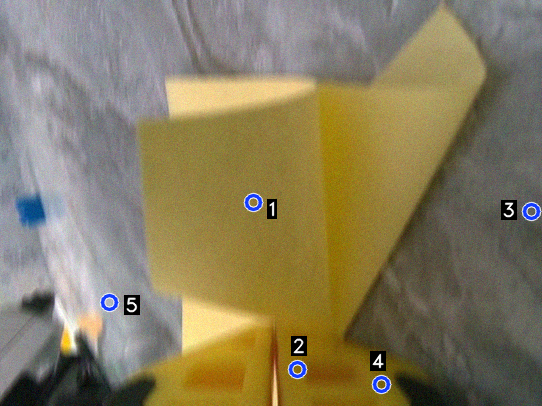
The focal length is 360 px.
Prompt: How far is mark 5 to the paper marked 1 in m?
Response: Around 0.244 m.

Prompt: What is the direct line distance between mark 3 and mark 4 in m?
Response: Around 0.037 m.

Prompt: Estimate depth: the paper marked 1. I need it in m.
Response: Around 0.075 m.

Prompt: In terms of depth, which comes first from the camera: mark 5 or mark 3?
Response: Mark 3.

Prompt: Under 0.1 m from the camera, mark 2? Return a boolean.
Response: True

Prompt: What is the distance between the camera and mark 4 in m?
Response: Around 0.061 m.

